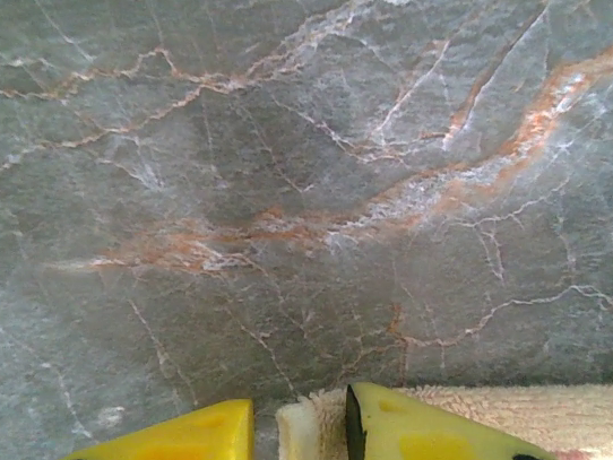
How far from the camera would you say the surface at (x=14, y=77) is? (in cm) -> Around 7.9 cm
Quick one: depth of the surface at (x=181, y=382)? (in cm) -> Around 9.2 cm
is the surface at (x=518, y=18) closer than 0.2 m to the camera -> Yep
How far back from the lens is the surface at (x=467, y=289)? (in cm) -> Around 9.3 cm
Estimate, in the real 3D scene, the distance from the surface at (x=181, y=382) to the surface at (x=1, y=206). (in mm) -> Around 49 mm
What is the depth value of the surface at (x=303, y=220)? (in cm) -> Around 8.8 cm
